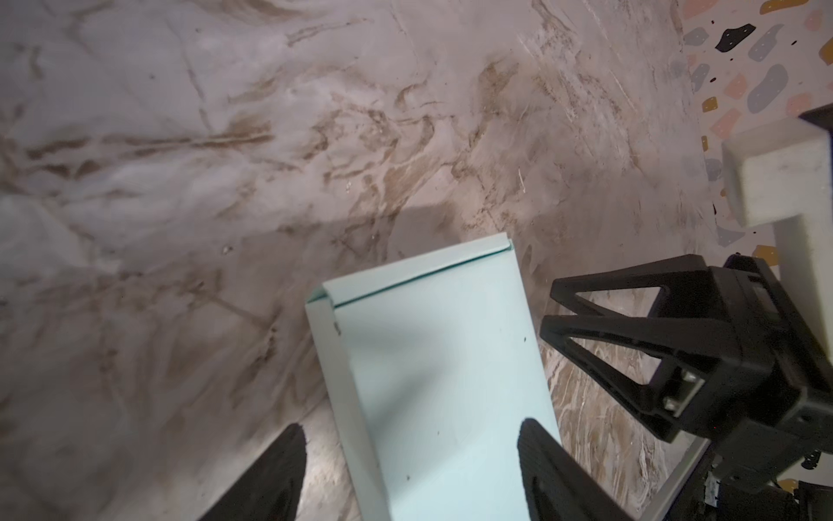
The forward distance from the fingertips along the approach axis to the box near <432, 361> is 3.2 centimeters.
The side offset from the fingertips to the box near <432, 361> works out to 1.0 centimeters right.
